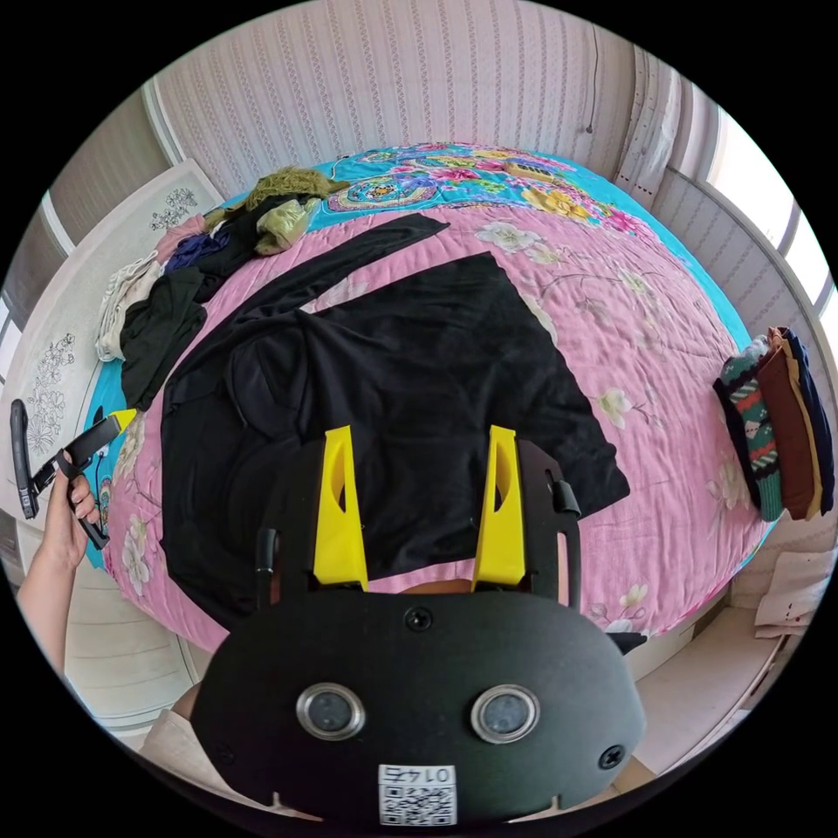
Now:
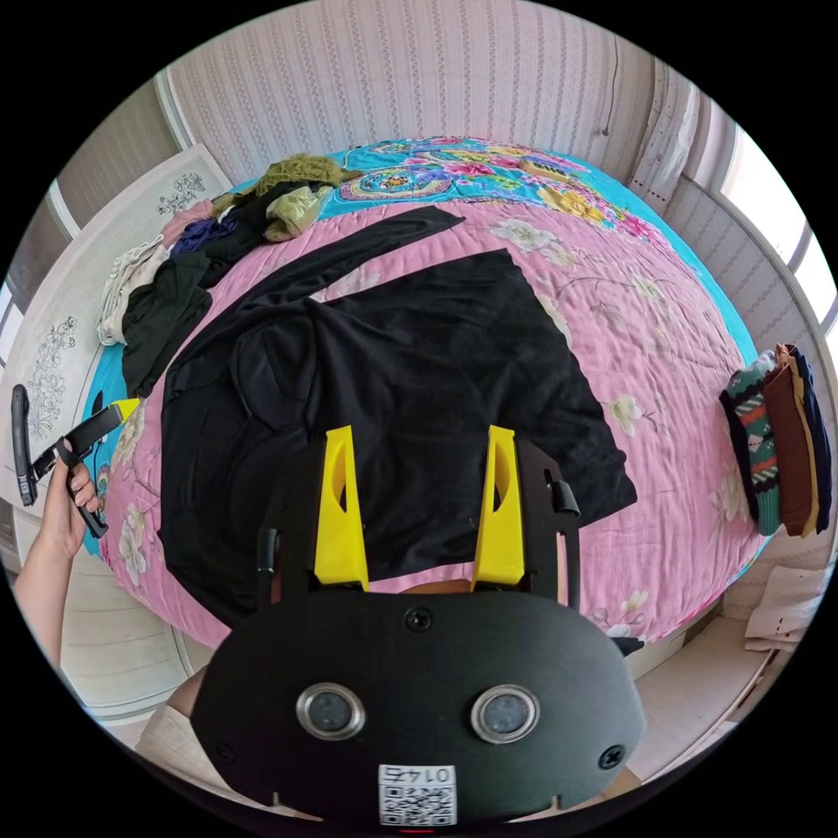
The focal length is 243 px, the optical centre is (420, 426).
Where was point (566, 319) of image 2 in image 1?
[552, 316]
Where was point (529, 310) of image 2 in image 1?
[514, 310]
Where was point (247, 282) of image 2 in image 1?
[240, 296]
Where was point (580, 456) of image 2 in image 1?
[568, 452]
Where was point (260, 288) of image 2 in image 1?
[253, 301]
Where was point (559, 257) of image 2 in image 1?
[543, 257]
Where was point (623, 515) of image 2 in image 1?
[616, 508]
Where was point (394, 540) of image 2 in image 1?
[387, 541]
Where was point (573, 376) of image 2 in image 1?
[559, 373]
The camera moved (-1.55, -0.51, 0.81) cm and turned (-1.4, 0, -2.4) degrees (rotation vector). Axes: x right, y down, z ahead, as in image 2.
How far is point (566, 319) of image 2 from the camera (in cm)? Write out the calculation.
Same point in image 1: (552, 316)
Lens distortion: too large to triangulate
Depth by eye ≈ 35.9 cm
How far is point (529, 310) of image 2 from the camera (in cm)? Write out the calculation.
Same point in image 1: (514, 310)
Lens distortion: too large to triangulate
Depth by eye ≈ 36.4 cm
